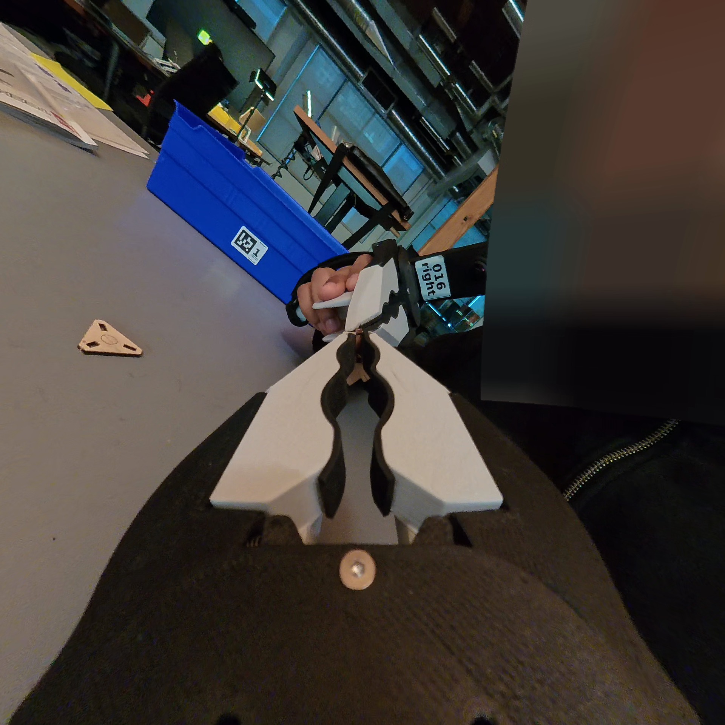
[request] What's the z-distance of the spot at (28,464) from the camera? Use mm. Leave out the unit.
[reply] 110
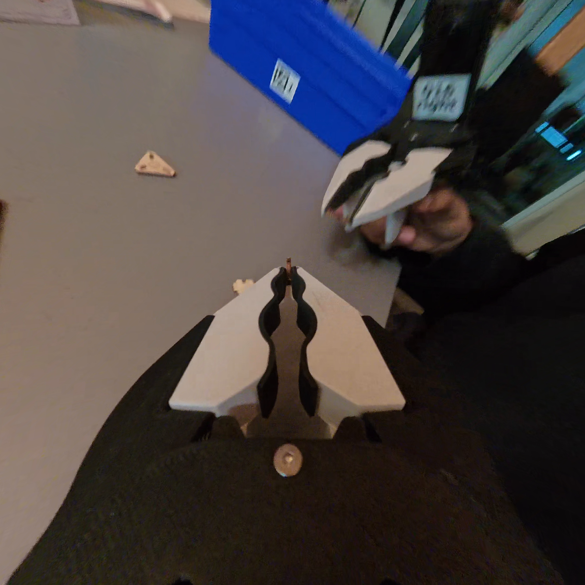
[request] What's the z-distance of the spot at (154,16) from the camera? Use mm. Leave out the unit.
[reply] 347
